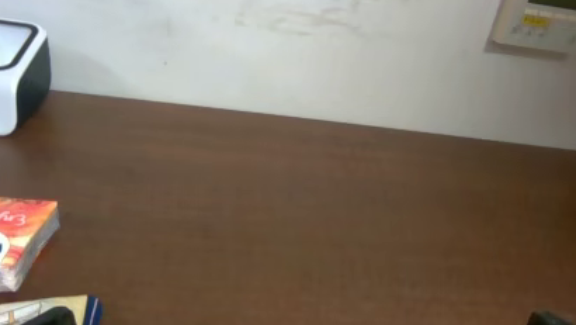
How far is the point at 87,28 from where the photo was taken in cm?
56.8

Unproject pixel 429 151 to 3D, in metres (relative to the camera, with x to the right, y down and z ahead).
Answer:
(0.191, -0.015, 0.612)

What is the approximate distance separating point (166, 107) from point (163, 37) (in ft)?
0.293

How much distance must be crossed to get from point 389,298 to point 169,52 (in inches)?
16.25

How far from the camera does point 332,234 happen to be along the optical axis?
1.365ft

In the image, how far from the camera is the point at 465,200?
0.509 meters

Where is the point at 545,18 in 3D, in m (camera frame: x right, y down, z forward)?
(0.350, -0.194, 0.606)

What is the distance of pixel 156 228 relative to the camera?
15.17 inches

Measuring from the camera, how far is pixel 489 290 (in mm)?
380

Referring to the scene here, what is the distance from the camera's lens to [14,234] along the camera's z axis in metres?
0.311

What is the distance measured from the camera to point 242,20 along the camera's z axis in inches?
22.71

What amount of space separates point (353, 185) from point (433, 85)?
0.764ft

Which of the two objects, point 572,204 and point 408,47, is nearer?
point 572,204

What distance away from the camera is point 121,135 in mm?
519

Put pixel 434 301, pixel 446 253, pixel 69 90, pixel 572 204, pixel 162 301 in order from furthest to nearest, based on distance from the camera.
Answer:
pixel 69 90, pixel 572 204, pixel 446 253, pixel 434 301, pixel 162 301

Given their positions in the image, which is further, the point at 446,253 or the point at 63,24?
the point at 63,24

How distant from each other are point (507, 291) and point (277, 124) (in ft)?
1.138

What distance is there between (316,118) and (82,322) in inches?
17.44

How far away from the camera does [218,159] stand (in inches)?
19.83

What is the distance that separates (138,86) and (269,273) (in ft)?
1.188

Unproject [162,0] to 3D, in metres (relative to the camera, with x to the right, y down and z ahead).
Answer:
(-0.153, -0.197, 0.559)

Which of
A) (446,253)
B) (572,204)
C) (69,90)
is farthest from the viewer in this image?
(69,90)

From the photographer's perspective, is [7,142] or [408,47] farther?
[408,47]
